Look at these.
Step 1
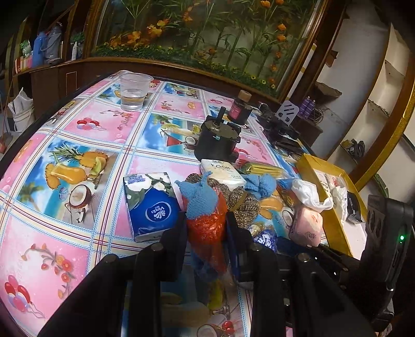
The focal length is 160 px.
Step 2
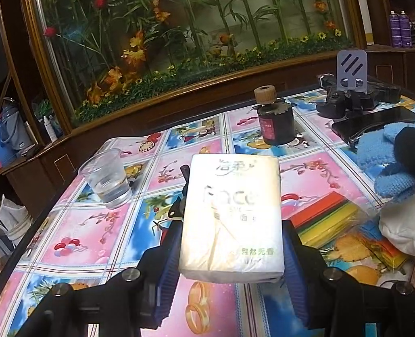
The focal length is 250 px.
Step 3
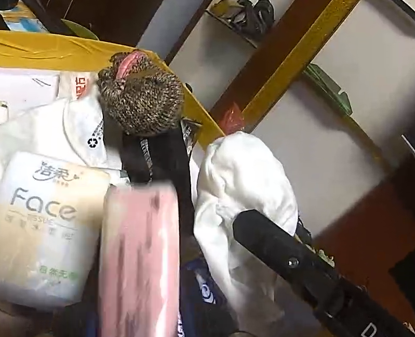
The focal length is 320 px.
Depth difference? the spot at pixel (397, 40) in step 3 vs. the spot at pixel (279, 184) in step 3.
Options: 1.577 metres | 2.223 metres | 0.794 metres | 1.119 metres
0.794 metres
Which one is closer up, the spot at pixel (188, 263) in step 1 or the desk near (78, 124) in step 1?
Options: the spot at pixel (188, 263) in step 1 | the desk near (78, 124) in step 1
the spot at pixel (188, 263) in step 1
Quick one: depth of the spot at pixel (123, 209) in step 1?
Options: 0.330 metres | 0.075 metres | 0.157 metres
0.157 metres
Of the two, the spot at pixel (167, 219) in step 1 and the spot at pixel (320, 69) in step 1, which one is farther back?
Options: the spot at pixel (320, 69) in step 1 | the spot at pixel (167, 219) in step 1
the spot at pixel (320, 69) in step 1
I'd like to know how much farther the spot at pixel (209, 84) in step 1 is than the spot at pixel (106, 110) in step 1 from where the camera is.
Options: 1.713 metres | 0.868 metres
0.868 metres
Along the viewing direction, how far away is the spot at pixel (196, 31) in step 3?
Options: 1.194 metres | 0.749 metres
1.194 metres
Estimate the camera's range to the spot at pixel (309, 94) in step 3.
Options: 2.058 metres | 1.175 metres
1.175 metres
